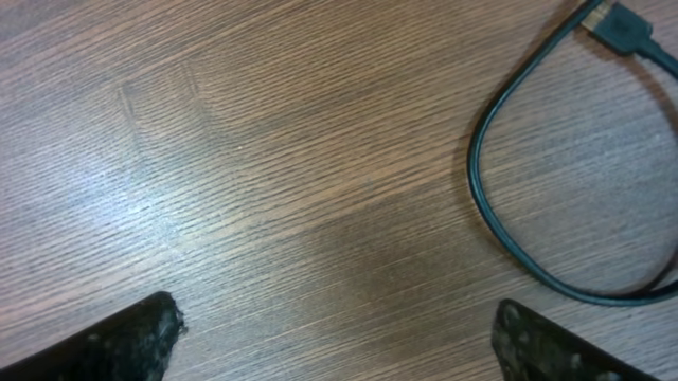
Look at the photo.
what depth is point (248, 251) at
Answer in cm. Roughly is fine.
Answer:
Roughly 17 cm from the viewpoint.
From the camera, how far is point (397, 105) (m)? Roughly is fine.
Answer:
About 0.17 m.
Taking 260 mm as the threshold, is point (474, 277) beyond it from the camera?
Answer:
No.
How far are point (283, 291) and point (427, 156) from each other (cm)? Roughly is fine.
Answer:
About 10 cm, straight-line.
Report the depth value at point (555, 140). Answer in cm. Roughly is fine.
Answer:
That's 17 cm.
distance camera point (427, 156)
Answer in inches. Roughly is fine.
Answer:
Estimated at 7 in.
